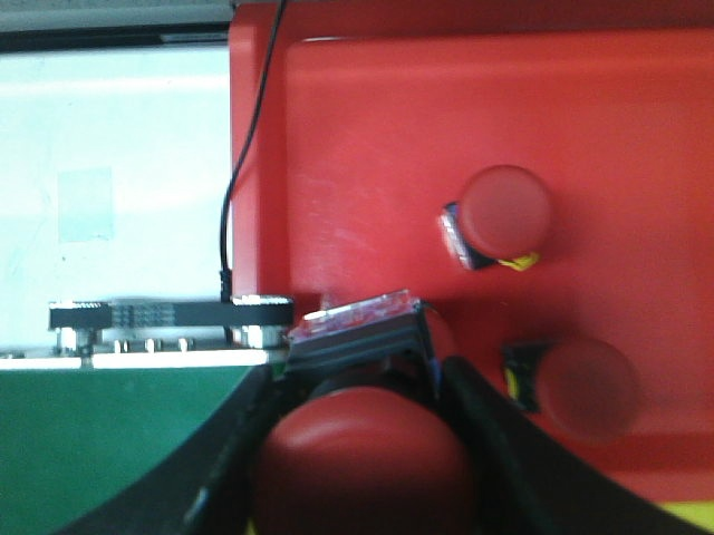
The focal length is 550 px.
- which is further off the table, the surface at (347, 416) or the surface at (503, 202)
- The surface at (347, 416).
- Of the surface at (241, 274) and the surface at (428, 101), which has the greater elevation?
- The surface at (241, 274).
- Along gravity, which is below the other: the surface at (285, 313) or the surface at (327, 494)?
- The surface at (285, 313).
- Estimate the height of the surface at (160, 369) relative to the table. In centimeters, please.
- 6.9 cm.
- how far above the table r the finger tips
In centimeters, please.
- 17.4 cm.
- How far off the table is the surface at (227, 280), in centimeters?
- 1.9 cm.
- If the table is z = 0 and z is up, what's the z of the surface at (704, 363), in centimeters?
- 0.0 cm.
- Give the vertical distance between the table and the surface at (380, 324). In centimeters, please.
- 17.9 cm.
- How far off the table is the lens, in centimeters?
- 29.3 cm.
